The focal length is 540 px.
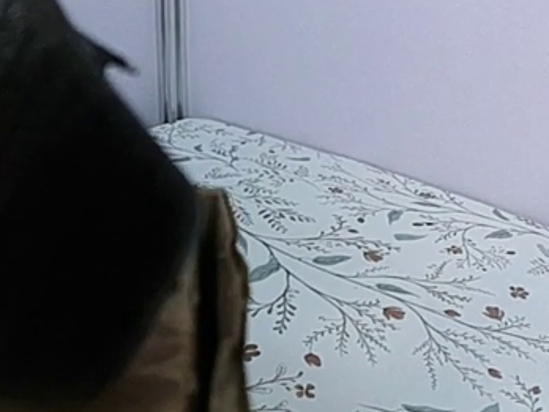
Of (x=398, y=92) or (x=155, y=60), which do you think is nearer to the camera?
(x=398, y=92)

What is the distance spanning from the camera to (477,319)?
34.1 centimetres

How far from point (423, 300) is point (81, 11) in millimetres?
532

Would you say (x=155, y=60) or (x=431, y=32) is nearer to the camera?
(x=431, y=32)

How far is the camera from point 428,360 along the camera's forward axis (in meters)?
0.304

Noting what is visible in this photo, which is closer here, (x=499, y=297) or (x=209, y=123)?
(x=499, y=297)

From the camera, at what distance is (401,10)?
51.9cm

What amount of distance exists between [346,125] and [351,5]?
0.136m

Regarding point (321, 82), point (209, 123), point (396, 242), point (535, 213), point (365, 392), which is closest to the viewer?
point (365, 392)

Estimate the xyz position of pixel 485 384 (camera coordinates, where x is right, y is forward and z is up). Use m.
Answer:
(0.124, 0.284, -0.100)

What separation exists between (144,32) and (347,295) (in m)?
0.514

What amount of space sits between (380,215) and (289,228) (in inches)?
3.49

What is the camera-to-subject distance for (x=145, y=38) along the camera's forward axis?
715mm

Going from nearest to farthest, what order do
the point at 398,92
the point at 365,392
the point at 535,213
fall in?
1. the point at 365,392
2. the point at 535,213
3. the point at 398,92

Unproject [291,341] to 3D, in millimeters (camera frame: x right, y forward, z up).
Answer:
(11, 315, -81)

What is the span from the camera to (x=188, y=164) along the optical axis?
0.575 meters

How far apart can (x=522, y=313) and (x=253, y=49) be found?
45.7cm

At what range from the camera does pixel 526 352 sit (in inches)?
12.20

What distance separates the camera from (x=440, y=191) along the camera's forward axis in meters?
0.542

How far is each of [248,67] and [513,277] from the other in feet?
1.389

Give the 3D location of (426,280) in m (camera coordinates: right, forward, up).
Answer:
(0.113, 0.384, -0.053)

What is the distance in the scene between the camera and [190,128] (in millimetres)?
696

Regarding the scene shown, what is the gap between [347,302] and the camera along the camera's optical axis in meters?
0.355
